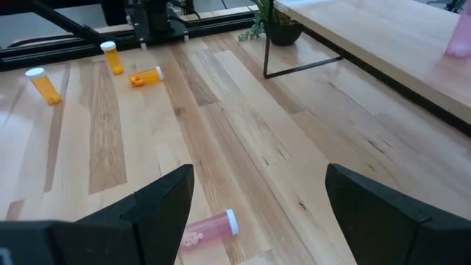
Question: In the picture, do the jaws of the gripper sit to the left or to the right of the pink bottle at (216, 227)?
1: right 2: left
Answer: 1

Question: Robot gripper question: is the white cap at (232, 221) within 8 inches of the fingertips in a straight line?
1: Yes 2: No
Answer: 1

